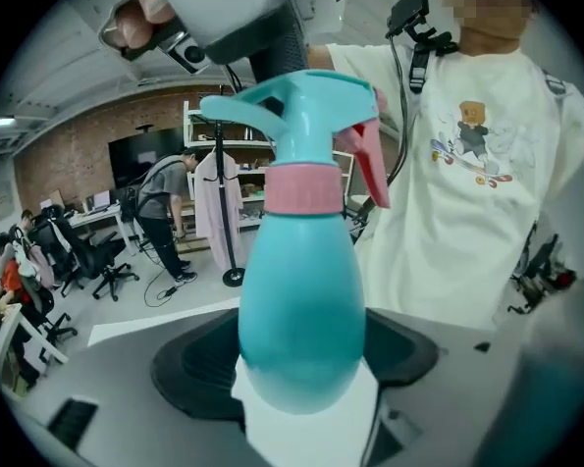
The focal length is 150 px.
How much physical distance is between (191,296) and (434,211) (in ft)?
6.00

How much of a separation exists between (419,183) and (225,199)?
1223mm

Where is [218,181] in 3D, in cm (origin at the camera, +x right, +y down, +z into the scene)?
(-57.9, -41.3, 107.3)

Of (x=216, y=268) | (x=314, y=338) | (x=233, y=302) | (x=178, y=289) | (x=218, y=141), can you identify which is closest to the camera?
(x=314, y=338)

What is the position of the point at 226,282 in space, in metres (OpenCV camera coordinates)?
(-0.715, 0.522, 1.494)

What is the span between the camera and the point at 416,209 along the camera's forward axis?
0.19m

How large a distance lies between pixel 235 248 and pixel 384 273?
140.0 centimetres

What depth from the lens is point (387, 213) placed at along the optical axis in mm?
261

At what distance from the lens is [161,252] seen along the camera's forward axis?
130.7cm

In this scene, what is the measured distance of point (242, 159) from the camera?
7.479 ft

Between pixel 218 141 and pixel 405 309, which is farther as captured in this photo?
pixel 218 141

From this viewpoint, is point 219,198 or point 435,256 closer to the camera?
point 435,256

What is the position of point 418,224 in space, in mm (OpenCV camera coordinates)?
(197, -16, 187)

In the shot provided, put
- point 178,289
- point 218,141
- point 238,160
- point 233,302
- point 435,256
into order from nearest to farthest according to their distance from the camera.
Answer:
point 435,256 < point 233,302 < point 218,141 < point 178,289 < point 238,160

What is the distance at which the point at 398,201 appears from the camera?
0.775 ft

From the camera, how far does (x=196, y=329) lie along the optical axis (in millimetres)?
47

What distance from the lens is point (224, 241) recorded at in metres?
1.30

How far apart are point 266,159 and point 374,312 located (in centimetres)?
277.0

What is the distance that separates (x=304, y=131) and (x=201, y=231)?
1.25 metres

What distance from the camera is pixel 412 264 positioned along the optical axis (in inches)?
7.38

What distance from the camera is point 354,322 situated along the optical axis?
56 millimetres

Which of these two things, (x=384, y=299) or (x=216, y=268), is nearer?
(x=384, y=299)

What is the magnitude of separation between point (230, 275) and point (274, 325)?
1687mm
